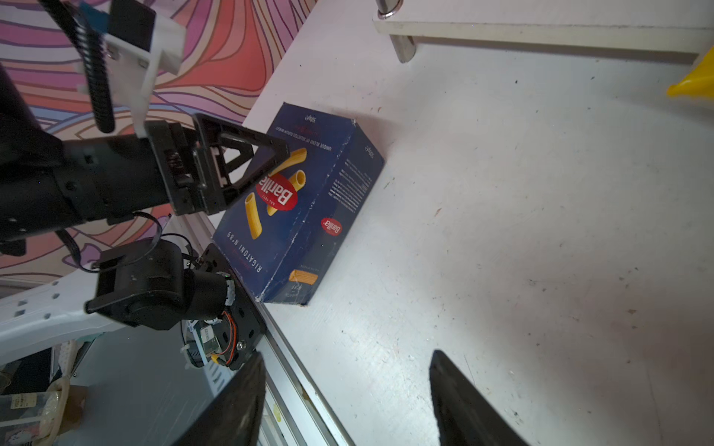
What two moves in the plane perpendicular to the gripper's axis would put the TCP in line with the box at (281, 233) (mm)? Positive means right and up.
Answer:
[-62, -42]
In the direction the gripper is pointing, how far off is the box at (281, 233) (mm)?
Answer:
171
